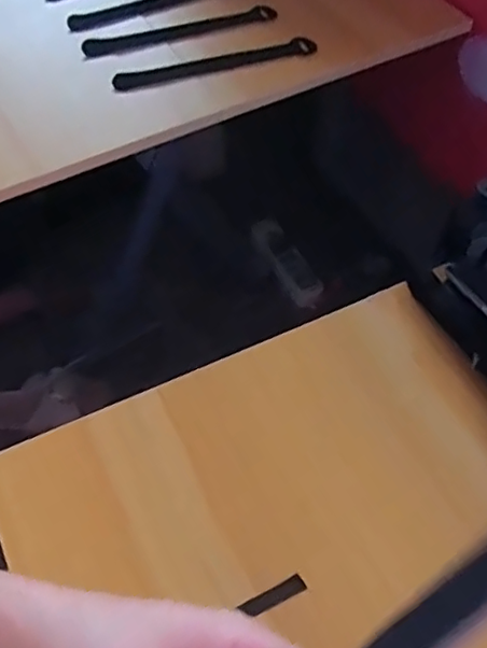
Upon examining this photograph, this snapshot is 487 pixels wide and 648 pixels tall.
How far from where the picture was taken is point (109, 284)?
3.767ft

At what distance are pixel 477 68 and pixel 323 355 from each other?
0.471 metres

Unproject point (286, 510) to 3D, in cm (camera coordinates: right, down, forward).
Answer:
(3.0, 13.1, 45.8)

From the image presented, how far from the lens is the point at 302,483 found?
0.464 m

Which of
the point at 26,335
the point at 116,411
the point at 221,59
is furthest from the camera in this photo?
the point at 26,335

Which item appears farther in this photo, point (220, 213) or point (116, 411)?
point (220, 213)

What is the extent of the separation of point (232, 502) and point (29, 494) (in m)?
0.136

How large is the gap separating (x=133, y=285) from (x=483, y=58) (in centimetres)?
68.3

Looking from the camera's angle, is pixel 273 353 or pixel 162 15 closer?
pixel 273 353

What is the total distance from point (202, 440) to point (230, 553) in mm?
78

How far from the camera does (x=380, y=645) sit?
0.768 ft

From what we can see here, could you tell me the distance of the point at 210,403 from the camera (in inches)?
18.17

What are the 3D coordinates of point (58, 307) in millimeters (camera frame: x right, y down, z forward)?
(-320, -29, 1120)

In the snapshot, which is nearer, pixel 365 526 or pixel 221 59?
pixel 365 526

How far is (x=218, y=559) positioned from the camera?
44.2cm

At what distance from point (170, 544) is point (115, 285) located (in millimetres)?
772

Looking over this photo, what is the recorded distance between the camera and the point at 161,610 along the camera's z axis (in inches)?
10.32

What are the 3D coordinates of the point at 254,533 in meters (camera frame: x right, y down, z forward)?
(0.008, 0.146, 0.452)

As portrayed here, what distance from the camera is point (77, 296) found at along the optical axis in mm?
1128

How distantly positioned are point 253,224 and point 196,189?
121mm

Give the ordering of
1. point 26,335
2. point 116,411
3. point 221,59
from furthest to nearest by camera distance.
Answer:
point 26,335, point 221,59, point 116,411

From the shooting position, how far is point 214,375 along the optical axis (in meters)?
0.464

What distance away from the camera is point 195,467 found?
1.487 ft
